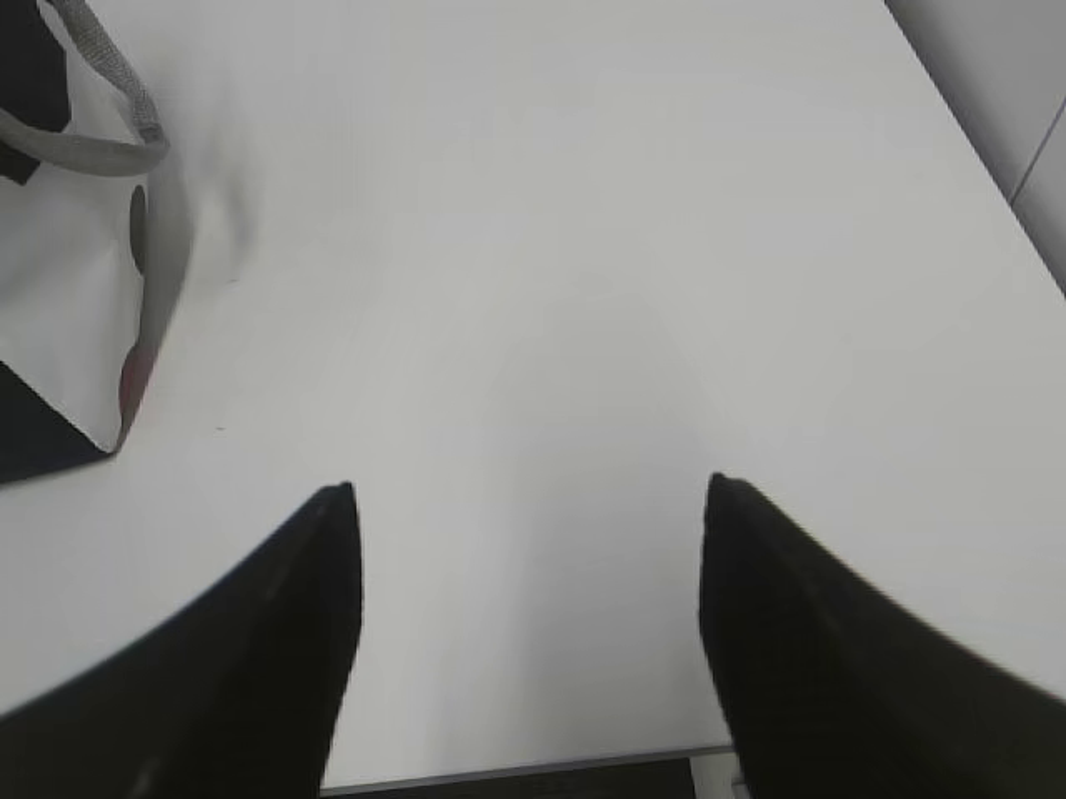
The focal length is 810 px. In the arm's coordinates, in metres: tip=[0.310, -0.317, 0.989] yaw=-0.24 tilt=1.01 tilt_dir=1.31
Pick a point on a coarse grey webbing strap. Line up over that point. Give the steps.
Coarse grey webbing strap: pixel (79, 153)
Spot straight below the gripper: (504, 766)
Gap right in the image ≈ -0.183 m
Gap up in the image ≈ 0.230 m
Image right, in the arm's axes = (cos(yaw), sin(yaw)) = (cos(-0.24), sin(-0.24)) = (0.971, -0.238)
Image up, in the arm's axes = (-sin(yaw), cos(yaw)) = (0.238, 0.971)
Move = gap right · image right + gap up · image up = -0.183 · (0.971, -0.238) + 0.230 · (0.238, 0.971) = (-0.123, 0.267) m
Target = tip + move = (0.310, -0.317) + (-0.123, 0.267) = (0.187, -0.050) m
Length of the move = √((-0.123)² + 0.267²) = 0.294 m
Lined up before moving (within 0.02 m)? 0.294 ≥ 0.02, so no
